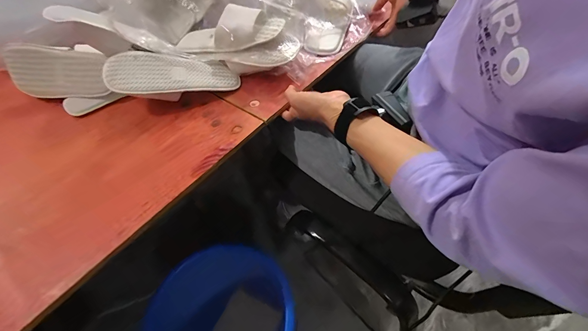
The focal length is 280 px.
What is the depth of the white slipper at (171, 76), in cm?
52.1
